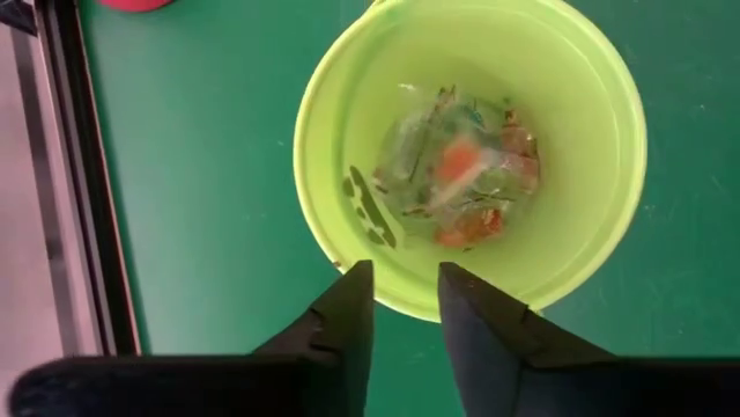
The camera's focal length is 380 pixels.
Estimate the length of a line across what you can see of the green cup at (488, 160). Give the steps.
Physical size ≈ 14.6 cm
Edge pixels: (294, 160), (645, 160)
Size in pixels = 645 − 294 = 351 px
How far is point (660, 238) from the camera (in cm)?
25.0
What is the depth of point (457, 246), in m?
0.250
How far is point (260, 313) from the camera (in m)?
0.306
